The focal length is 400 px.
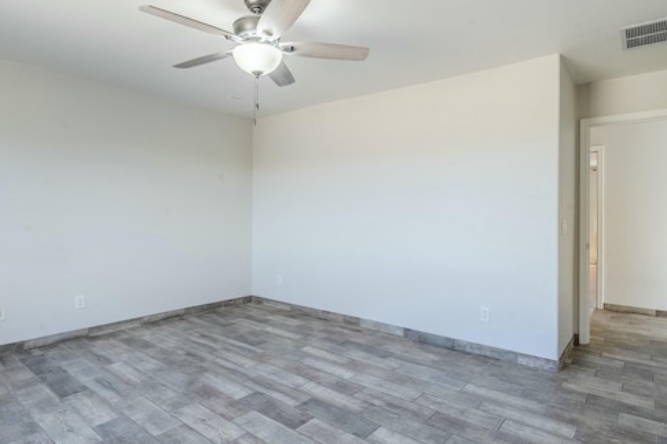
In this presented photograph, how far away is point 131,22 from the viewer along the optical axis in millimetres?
2665

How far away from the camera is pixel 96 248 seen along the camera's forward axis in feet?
13.2

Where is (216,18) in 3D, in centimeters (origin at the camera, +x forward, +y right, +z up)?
(262, -78, 135)

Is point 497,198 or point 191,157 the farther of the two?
point 191,157

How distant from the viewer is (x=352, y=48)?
2.34m

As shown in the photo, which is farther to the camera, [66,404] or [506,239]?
[506,239]

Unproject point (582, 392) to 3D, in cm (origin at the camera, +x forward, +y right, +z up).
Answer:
(296, 177, -122)

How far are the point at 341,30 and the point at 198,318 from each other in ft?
11.7

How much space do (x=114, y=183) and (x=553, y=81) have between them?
4230 millimetres

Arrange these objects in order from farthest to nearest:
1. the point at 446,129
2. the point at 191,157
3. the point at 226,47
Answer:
1. the point at 191,157
2. the point at 446,129
3. the point at 226,47

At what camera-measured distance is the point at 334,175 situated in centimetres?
477

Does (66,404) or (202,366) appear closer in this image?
(66,404)

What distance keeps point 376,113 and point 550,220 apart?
2.04 meters

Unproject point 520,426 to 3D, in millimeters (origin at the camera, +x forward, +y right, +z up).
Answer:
(2466, 1112, -1225)

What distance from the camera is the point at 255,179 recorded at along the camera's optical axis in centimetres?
563

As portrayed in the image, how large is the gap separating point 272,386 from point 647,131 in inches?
215

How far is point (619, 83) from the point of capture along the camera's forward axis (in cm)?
384

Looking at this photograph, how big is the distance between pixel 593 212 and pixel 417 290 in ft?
12.6

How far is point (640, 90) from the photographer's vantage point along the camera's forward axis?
3.74 meters

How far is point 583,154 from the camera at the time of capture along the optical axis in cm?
409

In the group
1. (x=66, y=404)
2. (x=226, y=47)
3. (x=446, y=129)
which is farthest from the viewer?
(x=446, y=129)

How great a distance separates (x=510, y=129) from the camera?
353 cm

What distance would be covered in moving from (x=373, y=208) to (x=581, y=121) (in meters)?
2.18
